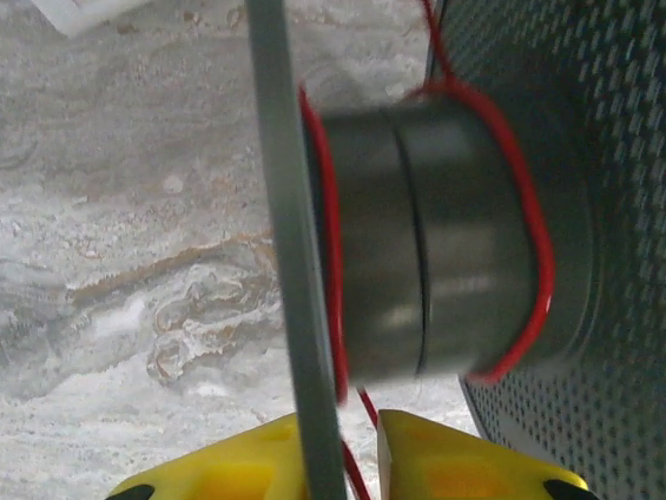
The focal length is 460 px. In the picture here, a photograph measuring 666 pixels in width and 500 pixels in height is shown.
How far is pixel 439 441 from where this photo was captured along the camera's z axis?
0.074 m

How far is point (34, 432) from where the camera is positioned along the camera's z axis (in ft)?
0.895

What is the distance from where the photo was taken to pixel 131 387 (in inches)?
10.42

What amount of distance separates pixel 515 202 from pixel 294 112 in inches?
2.91

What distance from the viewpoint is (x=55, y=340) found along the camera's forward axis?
0.265 meters

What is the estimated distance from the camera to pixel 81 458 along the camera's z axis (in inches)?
10.73

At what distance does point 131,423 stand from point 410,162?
0.799ft

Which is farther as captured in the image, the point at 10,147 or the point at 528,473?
the point at 10,147

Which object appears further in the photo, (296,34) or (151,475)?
(296,34)

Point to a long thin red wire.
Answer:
(540, 249)

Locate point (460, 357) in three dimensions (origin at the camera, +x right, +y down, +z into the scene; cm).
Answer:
(3.2, 2.7, 11.4)

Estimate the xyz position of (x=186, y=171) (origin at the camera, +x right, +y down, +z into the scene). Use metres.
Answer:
(-0.078, -0.042, 0.247)

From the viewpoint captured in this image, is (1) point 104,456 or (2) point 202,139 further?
(1) point 104,456

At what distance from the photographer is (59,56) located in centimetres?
24.6

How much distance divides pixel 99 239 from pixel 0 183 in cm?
6.3

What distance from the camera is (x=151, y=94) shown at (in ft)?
0.801

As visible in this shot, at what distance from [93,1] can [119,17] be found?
0.035 m

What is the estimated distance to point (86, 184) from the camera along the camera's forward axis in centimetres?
25.3
